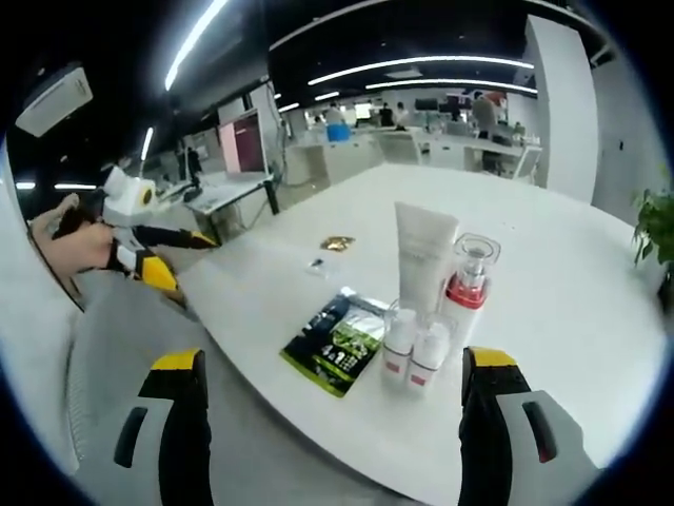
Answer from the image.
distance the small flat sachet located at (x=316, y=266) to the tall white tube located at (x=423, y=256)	29.9 centimeters
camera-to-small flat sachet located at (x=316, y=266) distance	45.7 centimeters
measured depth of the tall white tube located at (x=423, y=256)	18.1 centimeters
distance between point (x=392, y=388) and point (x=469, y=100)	520.2 centimeters
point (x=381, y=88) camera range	395.9 centimeters
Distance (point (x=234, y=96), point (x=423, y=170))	89.0 centimeters
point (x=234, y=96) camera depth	51.8 centimeters
